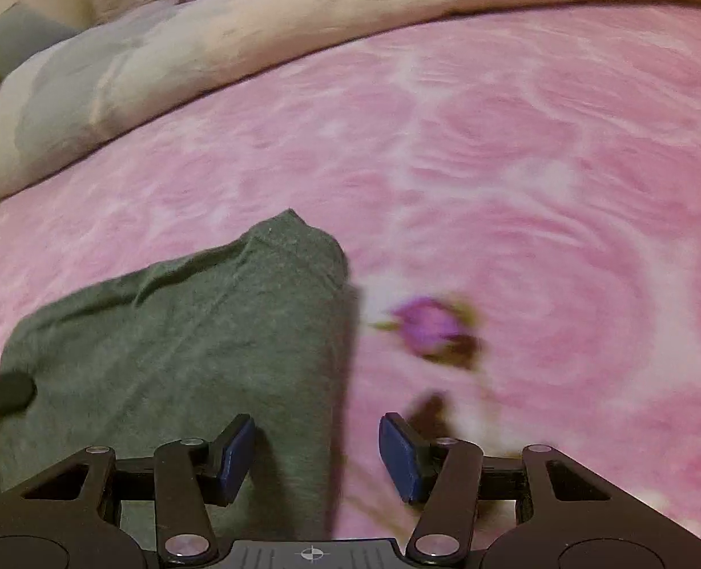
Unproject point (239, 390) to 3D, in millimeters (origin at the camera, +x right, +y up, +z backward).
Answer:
(-44, -42, -161)

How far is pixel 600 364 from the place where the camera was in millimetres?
151

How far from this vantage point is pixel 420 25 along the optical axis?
1.505ft

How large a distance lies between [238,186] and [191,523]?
32.2 centimetres

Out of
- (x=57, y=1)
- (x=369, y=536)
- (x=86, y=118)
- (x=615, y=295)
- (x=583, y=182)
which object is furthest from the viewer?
(x=57, y=1)

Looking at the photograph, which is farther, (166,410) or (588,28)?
(588,28)

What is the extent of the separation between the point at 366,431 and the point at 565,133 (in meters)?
0.23

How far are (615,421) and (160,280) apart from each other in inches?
9.22

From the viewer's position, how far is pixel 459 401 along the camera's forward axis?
0.541 feet

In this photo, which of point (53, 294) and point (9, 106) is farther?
point (9, 106)

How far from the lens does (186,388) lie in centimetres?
17.2

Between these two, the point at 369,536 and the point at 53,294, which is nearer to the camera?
the point at 369,536

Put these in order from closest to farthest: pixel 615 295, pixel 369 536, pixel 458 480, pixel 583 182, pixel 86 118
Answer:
pixel 458 480
pixel 369 536
pixel 615 295
pixel 583 182
pixel 86 118

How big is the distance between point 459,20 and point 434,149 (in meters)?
0.29

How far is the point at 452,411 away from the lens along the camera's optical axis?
0.16 metres

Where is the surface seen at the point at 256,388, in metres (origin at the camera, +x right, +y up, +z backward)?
(-0.037, -0.041, -0.159)

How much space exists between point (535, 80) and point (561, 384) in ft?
0.89

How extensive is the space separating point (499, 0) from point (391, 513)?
0.54 metres

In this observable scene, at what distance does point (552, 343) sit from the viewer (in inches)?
6.53

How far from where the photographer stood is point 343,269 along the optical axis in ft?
0.72

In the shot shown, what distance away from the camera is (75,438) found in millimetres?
173

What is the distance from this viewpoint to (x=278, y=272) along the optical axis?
7.84 inches

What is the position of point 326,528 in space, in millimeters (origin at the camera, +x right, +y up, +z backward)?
(-7, -86, -133)
